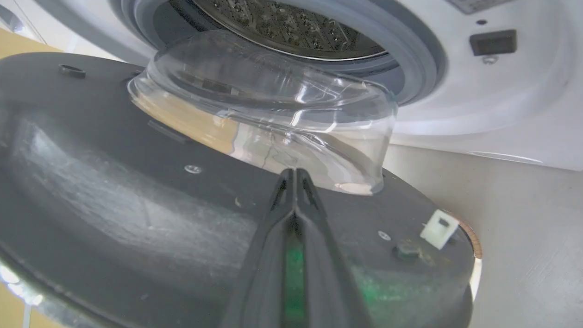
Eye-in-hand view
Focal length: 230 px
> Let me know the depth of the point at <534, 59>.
approx. 13 cm
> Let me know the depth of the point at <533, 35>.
approx. 11 cm
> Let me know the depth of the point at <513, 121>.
approx. 22 cm
